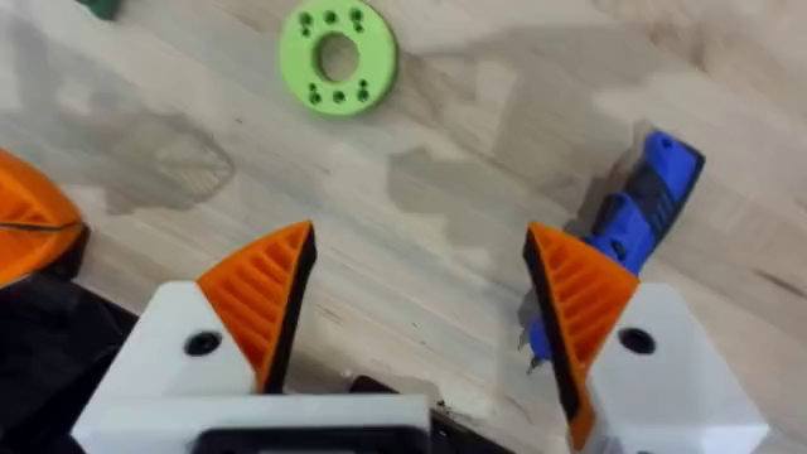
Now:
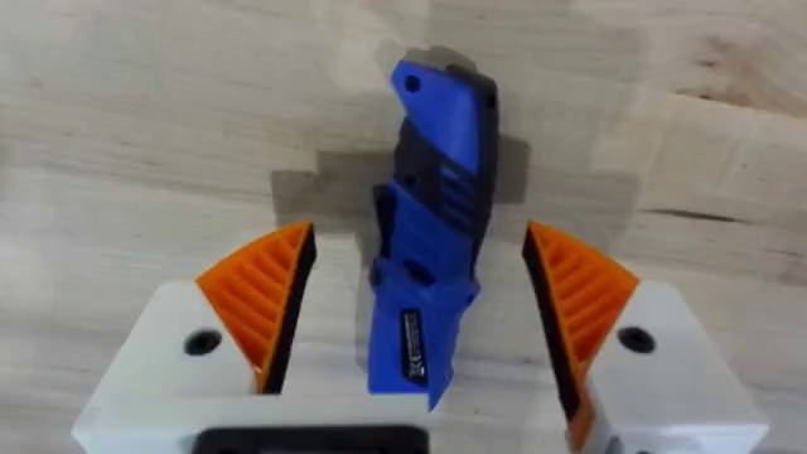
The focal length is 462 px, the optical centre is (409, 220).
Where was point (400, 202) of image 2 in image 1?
[625, 206]
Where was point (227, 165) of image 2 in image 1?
[517, 154]
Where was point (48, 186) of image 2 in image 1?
[410, 129]
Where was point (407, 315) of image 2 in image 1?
hidden
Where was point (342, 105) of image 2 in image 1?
[601, 144]
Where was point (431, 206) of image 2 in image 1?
[645, 213]
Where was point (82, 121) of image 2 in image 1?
[455, 101]
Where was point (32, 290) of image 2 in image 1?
[352, 187]
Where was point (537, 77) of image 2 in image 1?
[717, 167]
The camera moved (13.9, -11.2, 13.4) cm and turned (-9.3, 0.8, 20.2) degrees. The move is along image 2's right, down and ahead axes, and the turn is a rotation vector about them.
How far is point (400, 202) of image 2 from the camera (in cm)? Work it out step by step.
Same point in image 1: (625, 206)
Lens distortion: small
Corrected for the turn = (625, 206) rotated by (9.3, -0.8, -20.2) degrees = (592, 56)
Parallax in x = 592 − 400 = 192 px
Pixels from centre = 592 − 409 = 183 px
Depth = (focal length × move right − pixels from centre × move ahead) ÷ parallax = (462 × 13.9 − 183 × 13.4) ÷ 192 = (6421.8 − 2452.2) ÷ 192 = 3969.6 ÷ 192 = 20.7 cm
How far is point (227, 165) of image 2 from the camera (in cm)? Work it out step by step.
Same point in image 1: (517, 154)
Lens distortion: small
Corrected for the turn = (517, 154) rotated by (9.3, -0.8, -20.2) degrees = (471, 43)
Parallax in x = 471 − 227 = 244 px
Pixels from centre = 471 − 409 = 62 px
Depth = (focal length × move right − pixels from centre × move ahead) ÷ parallax = (462 × 13.9 − 62 × 13.4) ÷ 244 = (6421.8 − 830.8) ÷ 244 = 5591 ÷ 244 = 22.9 cm
